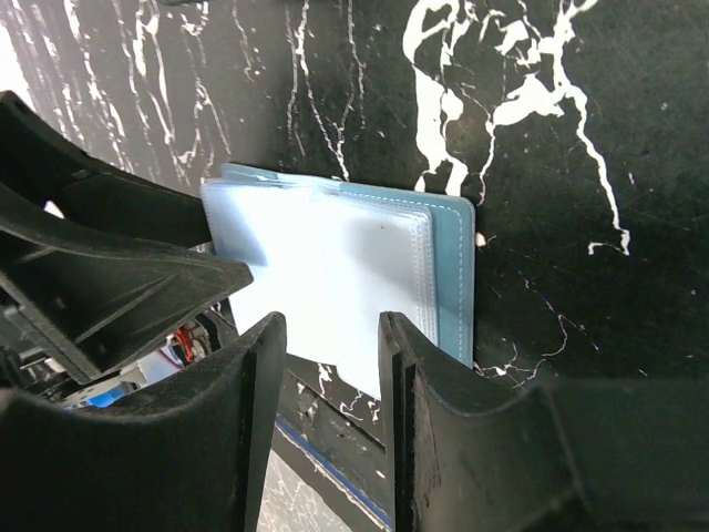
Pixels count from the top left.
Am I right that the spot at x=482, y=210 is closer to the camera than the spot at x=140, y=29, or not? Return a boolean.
True
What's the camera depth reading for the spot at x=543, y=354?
14.3 cm
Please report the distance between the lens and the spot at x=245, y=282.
21.5 cm
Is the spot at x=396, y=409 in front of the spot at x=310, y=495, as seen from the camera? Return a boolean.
True
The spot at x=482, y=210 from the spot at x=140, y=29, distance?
23.4 cm
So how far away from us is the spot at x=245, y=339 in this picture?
11.2 cm
